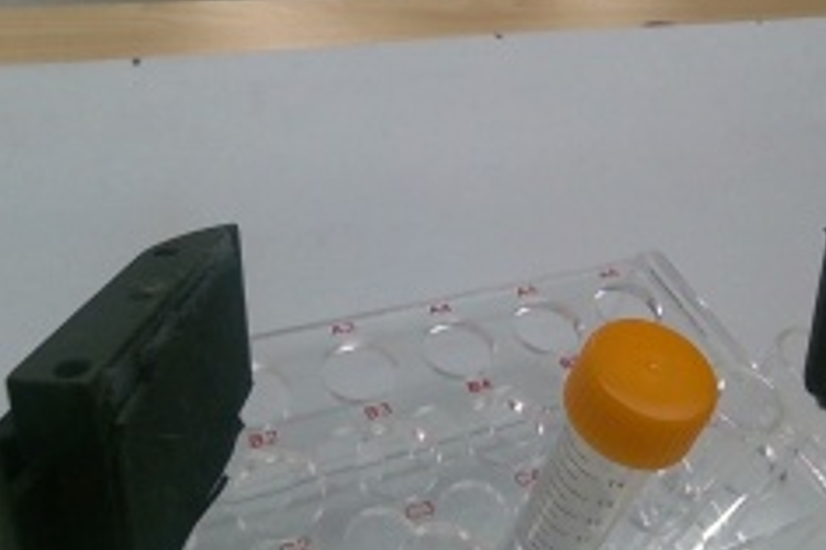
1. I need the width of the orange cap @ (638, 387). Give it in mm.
Best guess: 20 millimetres.
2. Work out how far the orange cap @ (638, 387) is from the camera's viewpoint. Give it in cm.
Looks like 11.0 centimetres.
